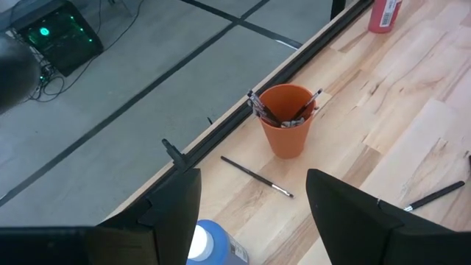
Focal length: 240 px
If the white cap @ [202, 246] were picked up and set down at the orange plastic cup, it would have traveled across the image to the right.
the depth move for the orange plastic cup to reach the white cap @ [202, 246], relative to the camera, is closer
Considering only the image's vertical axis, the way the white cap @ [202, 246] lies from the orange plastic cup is down.
